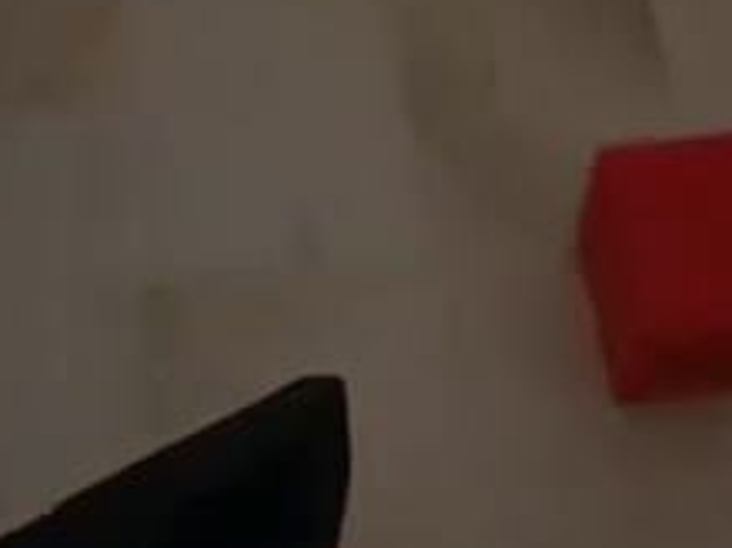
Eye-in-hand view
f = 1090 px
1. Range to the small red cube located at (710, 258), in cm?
14.1
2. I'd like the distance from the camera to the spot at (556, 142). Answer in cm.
18.2
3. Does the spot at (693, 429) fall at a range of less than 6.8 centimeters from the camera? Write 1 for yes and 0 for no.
0
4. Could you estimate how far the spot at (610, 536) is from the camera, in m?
0.157
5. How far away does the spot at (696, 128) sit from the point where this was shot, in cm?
18.1
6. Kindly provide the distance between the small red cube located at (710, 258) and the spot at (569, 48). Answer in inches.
2.4
